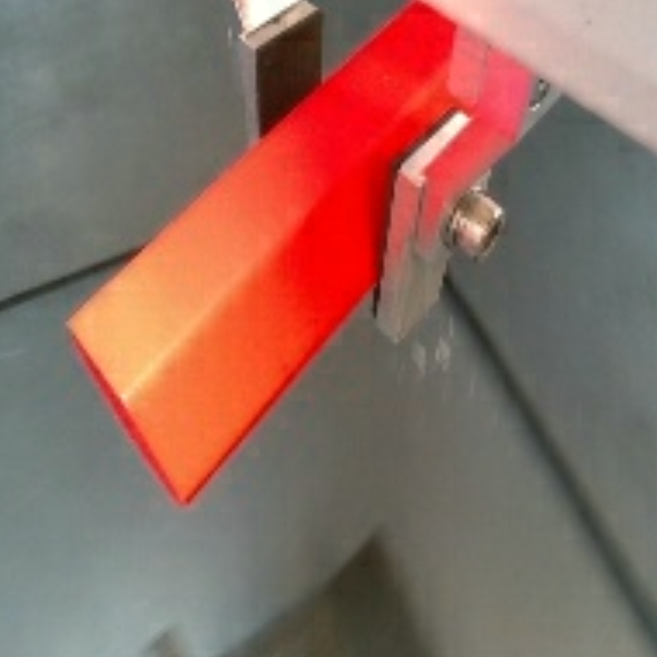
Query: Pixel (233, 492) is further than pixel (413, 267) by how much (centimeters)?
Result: 16.9 cm.
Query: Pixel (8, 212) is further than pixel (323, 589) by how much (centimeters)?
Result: 5.6 cm.
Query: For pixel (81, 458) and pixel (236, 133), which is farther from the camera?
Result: Pixel (236, 133).
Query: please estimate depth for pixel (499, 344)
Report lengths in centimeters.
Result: 34.0 cm.
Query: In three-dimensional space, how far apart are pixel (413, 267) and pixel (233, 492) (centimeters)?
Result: 20.1 cm.
